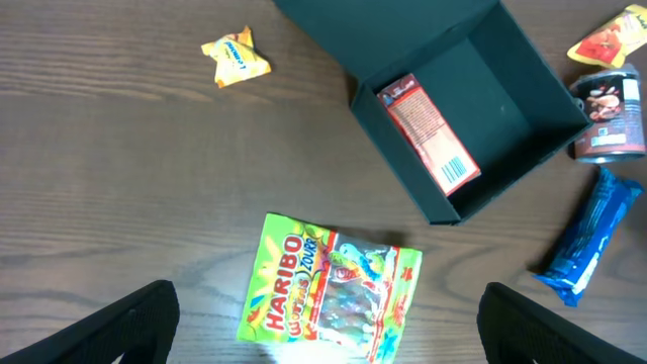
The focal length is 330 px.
The lateral shift required before the jaws line up with the Haribo bag at column 302, row 293 is 2.6 centimeters left.
To be level with the Haribo bag at column 302, row 293, the gripper must still advance 20.2 centimeters.
